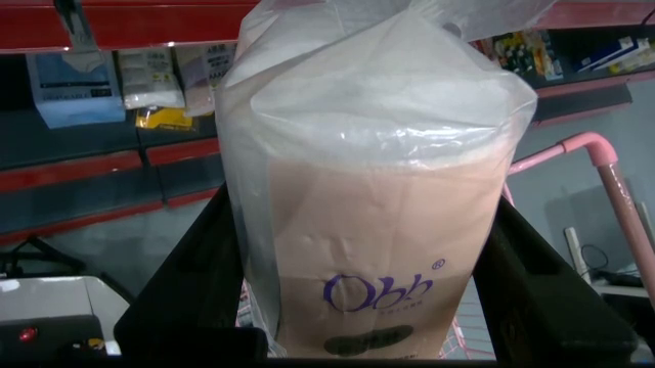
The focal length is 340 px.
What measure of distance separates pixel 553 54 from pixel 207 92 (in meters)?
1.06

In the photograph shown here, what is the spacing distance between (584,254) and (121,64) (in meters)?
2.10

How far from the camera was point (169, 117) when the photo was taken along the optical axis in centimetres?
63.3

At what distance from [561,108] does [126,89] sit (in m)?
1.71

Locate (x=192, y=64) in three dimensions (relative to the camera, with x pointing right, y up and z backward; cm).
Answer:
(-24.6, 22.4, -62.6)

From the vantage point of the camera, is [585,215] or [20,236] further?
[585,215]

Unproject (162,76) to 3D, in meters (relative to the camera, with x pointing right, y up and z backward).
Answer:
(-0.298, 0.199, -0.614)

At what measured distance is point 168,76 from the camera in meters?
0.62

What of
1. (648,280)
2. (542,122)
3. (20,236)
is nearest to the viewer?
(648,280)

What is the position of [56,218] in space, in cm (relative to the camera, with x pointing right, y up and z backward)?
(-70.1, -8.9, -87.4)

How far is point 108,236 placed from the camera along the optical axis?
0.97 meters

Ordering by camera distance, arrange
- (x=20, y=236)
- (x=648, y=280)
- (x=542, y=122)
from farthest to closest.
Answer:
(x=542, y=122)
(x=20, y=236)
(x=648, y=280)

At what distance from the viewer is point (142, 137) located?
24.66 inches

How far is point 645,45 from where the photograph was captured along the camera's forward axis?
0.98m

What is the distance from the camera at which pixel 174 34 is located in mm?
277

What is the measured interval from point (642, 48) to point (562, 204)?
0.87 m

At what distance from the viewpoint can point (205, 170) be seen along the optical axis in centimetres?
102.5

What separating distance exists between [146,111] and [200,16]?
1.353 feet

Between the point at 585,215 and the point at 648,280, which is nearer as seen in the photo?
the point at 648,280

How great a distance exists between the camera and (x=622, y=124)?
1.90 m

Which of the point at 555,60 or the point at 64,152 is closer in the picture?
the point at 64,152

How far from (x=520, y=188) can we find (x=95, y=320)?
167.6 cm

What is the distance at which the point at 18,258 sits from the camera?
856mm
